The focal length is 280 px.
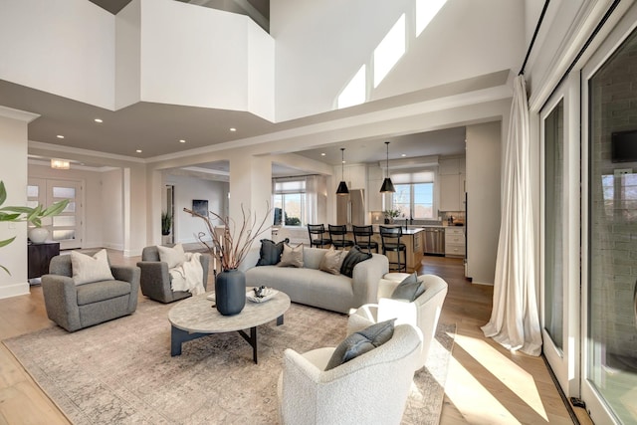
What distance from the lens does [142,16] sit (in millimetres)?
3775

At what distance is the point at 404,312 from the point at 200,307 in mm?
1935

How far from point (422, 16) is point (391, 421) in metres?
4.17

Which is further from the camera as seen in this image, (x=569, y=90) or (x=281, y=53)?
(x=281, y=53)

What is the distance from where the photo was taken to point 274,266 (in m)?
4.48

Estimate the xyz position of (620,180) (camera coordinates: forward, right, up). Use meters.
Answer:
(1.59, 1.74, 0.18)

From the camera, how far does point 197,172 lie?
966cm

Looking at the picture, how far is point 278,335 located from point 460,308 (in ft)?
8.28

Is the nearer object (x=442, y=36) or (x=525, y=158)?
(x=525, y=158)

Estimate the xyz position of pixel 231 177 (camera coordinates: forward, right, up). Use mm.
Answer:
(6188, -1952, 781)

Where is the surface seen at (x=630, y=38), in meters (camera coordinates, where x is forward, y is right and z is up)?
(1.46, 1.65, 0.92)

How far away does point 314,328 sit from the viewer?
3.13 meters

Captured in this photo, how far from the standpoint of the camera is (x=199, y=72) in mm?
4086

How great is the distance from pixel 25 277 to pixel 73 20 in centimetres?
411

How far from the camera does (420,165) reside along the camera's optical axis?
8.38 meters

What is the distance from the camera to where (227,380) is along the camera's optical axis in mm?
2199

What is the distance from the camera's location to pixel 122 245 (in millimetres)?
9148

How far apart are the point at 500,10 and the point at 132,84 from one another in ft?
15.7

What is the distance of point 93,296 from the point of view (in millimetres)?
3154

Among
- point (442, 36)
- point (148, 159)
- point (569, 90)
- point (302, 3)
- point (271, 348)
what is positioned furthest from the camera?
point (148, 159)

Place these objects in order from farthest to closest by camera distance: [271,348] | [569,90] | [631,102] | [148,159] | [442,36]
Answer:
[148,159] > [442,36] > [271,348] > [569,90] > [631,102]

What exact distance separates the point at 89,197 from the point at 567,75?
482 inches

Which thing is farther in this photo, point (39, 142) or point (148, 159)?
point (148, 159)
